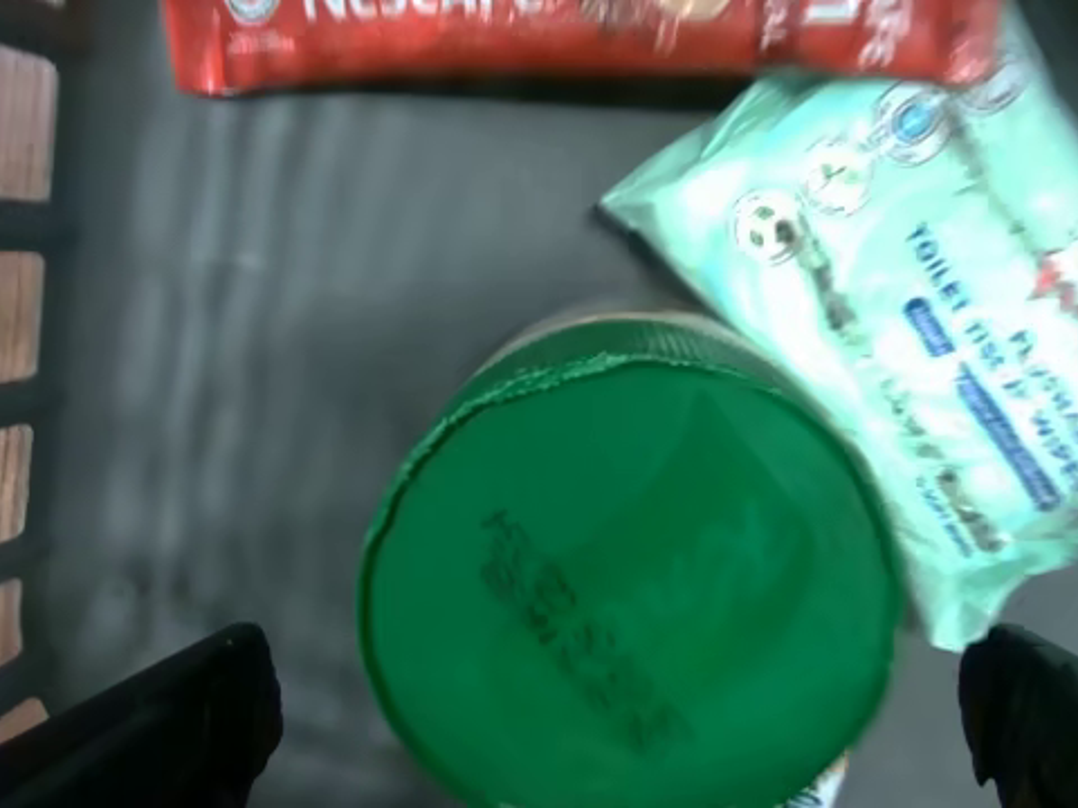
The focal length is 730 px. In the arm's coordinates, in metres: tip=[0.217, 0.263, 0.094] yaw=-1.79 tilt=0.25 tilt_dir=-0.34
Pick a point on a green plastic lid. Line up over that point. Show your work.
Green plastic lid: pixel (629, 586)
Going straight down, the gripper lands at: (623, 663)
Gap right in the image ~ 0.001 m
Gap up in the image ~ 0.015 m
Image right, in the arm's axes = (cos(yaw), sin(yaw)) = (cos(-1.79), sin(-1.79)) = (-0.217, -0.976)
Image up, in the arm's axes = (-sin(yaw), cos(yaw)) = (0.976, -0.217)
Move = gap right * image right + gap up * image up = 0.001 * (-0.217, -0.976) + 0.015 * (0.976, -0.217) = (0.014, -0.004) m
New position = tip + move = (0.217, 0.263) + (0.014, -0.004) = (0.231, 0.259) m
Distance to move = sqrt(0.014**2 + (-0.004)**2) = 0.015 m
Lined up already (within 0.02 m)? 0.015 < 0.02, so yes
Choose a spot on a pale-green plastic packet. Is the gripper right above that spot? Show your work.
Pale-green plastic packet: pixel (966, 317)
Going straight down, the gripper lands at: (623, 663)
Gap right in the image ~ 0.064 m
Gap up in the image ~ 0.042 m
Image right, in the arm's axes = (cos(yaw), sin(yaw)) = (cos(-1.79), sin(-1.79)) = (-0.217, -0.976)
Image up, in the arm's axes = (-sin(yaw), cos(yaw)) = (0.976, -0.217)
Move = gap right * image right + gap up * image up = 0.064 * (-0.217, -0.976) + 0.042 * (0.976, -0.217) = (0.027, -0.072) m
New position = tip + move = (0.217, 0.263) + (0.027, -0.072) = (0.244, 0.191) m
Distance to move = sqrt(0.027**2 + (-0.072)**2) = 0.077 m
Lined up (within 0.02 m)? 0.077 >= 0.02, so no
